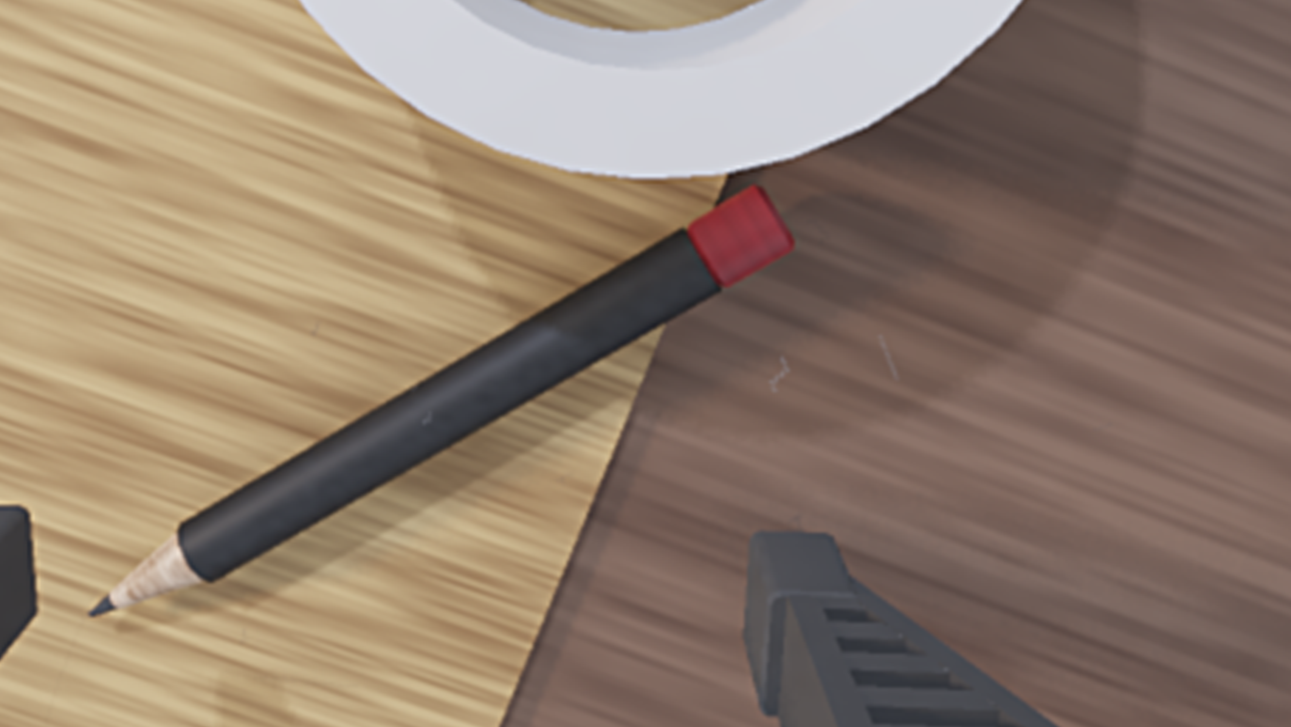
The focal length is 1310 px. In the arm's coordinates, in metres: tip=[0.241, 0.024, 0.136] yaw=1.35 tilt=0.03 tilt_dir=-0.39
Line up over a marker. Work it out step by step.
Marker: at (466, 395)
Where the gripper would land: (424, 451)
Error right in the picture: about 0.006 m
Error up in the picture: about 0.010 m
Picture right, in the arm's axes = (cos(yaw), sin(yaw)) = (cos(1.35), sin(1.35)) = (0.219, 0.976)
Picture up, in the arm's axes = (-sin(yaw), cos(yaw)) = (-0.976, 0.219)
Move = error right * picture right + error up * picture up = 0.006 * (0.219, 0.976) + 0.010 * (-0.976, 0.219) = (-0.008, 0.008) m
Goal = tip + move = (0.241, 0.024) + (-0.008, 0.008) = (0.233, 0.032) m
Length of the move = sqrt((-0.008)^2 + 0.008^2) = 0.011 m
Lined up before moving (within 0.02 m)? 0.011 < 0.02, so yes
